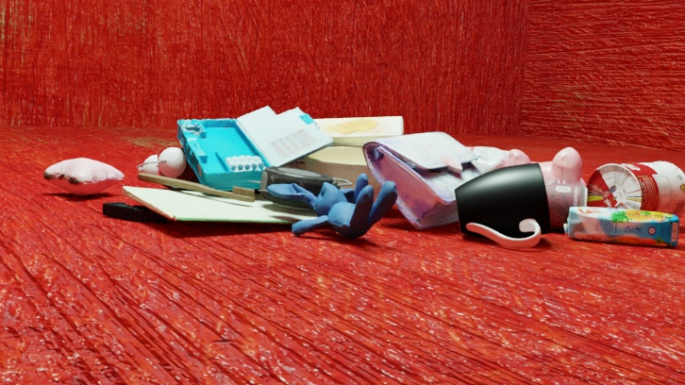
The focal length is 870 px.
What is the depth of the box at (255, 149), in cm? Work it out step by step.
Edges: (186, 160), (331, 138)
Physical size ≈ 20.6 cm
Size in the image = √((331 − 186)² + (160 − 138)²) = 147 px
Depth = focal length × physical size / size in the image = 870 × 20.6 / 147 = 121.9 cm
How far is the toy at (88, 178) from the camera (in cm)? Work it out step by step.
Edges: (43, 176), (123, 176)
Physical size ≈ 11.2 cm
Size in the image = 123 − 43 = 80 px
Depth = focal length × physical size / size in the image = 870 × 11.2 / 80 = 121.8 cm
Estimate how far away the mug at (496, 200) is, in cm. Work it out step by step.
Edges: (456, 205), (548, 205)
Physical size ≈ 10.5 cm
Size in the image = 548 − 456 = 92 px
Depth = focal length × physical size / size in the image = 870 × 10.5 / 92 = 99.3 cm
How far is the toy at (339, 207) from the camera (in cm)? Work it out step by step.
Edges: (267, 192), (393, 183)
Physical size ≈ 14.2 cm
Size in the image = √((393 − 267)² + (192 − 183)²) = 126 px
Depth = focal length × physical size / size in the image = 870 × 14.2 / 126 = 98.0 cm
